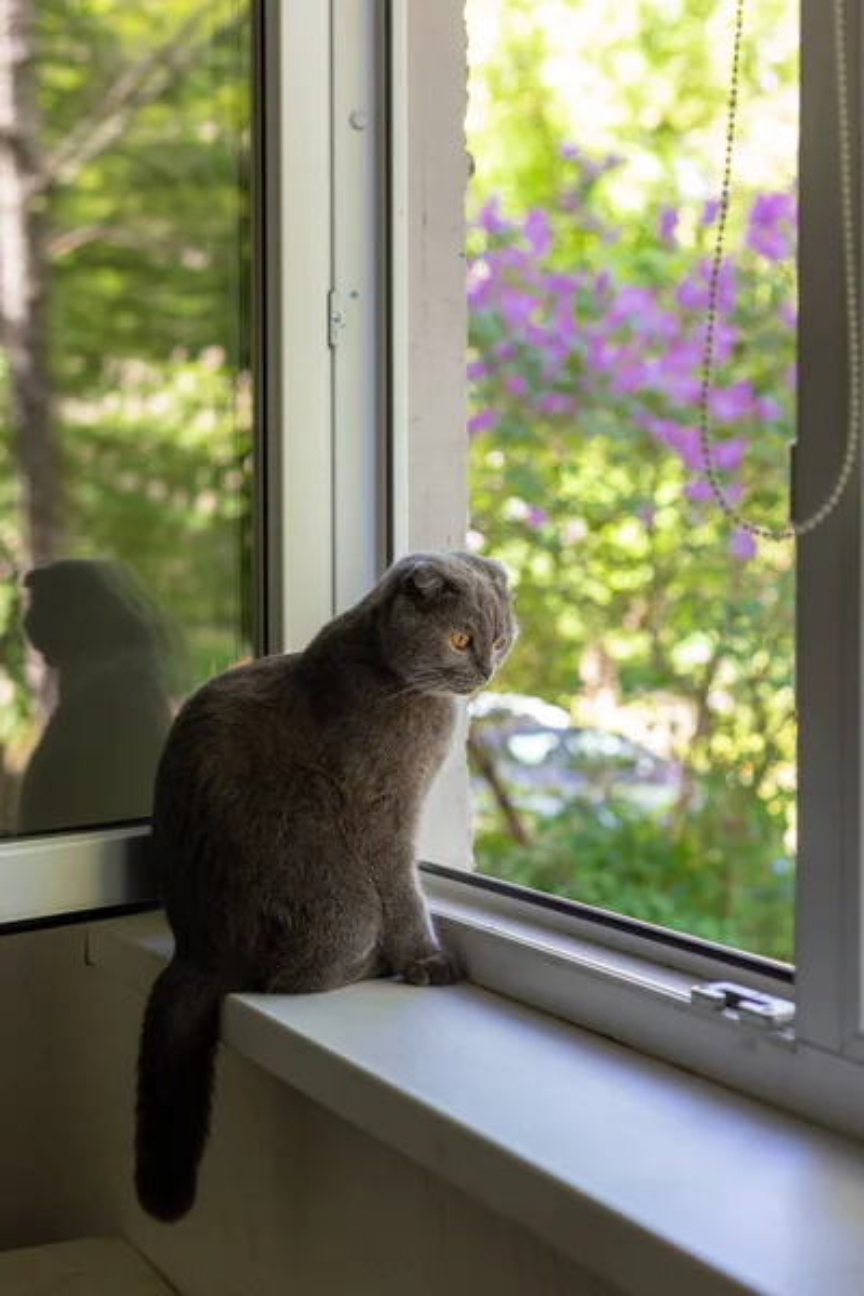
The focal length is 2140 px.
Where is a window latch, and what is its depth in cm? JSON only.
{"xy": [744, 1005], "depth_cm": 130.6}
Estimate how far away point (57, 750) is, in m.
1.679
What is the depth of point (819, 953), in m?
1.248
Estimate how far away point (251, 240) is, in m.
1.706
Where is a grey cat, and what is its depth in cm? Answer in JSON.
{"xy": [305, 832], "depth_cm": 149.9}
